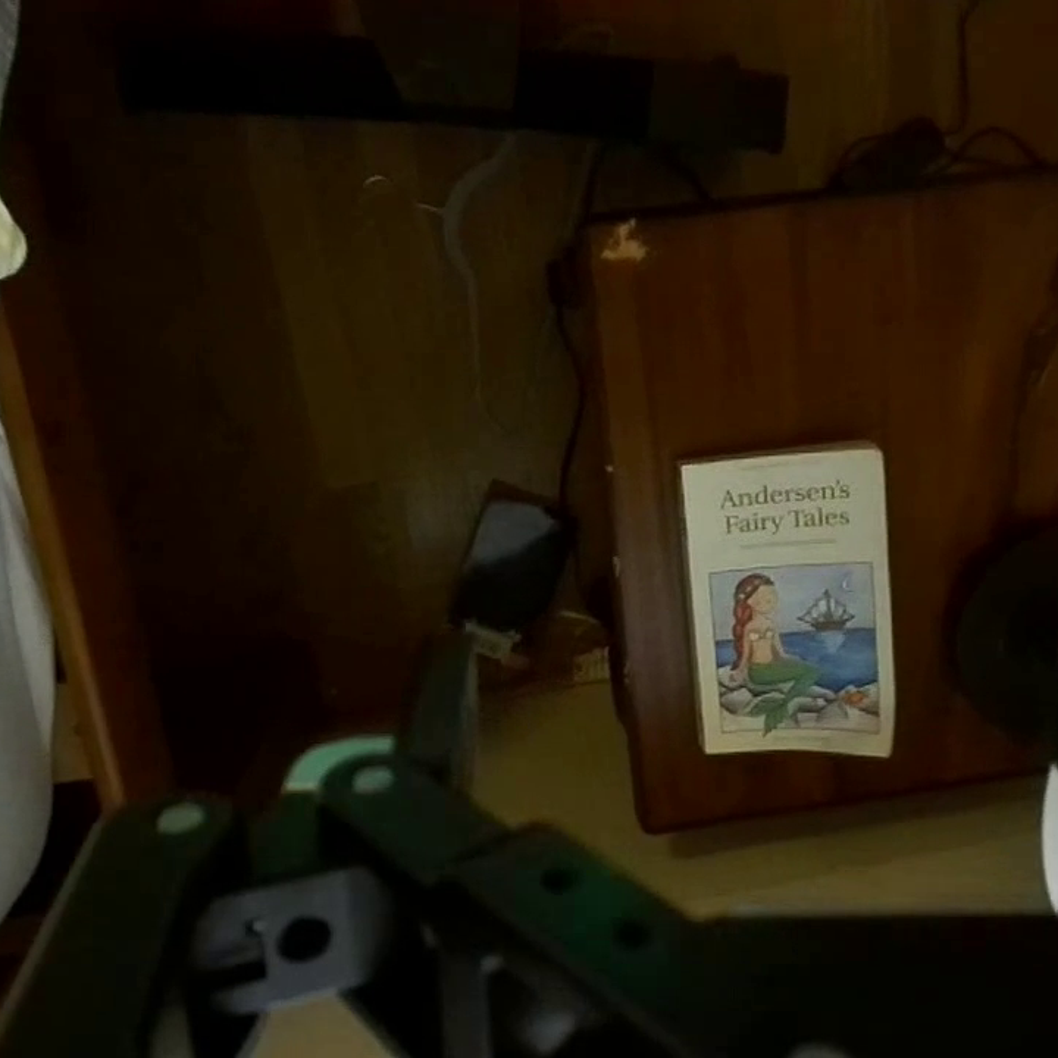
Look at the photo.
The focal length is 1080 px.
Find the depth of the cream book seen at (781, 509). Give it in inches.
27.0 inches
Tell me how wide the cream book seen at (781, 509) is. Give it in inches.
5.0 inches
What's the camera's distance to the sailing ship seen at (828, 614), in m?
0.697 metres
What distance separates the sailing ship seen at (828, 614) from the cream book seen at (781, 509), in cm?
7.6 centimetres
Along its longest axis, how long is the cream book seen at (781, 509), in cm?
20.0 centimetres
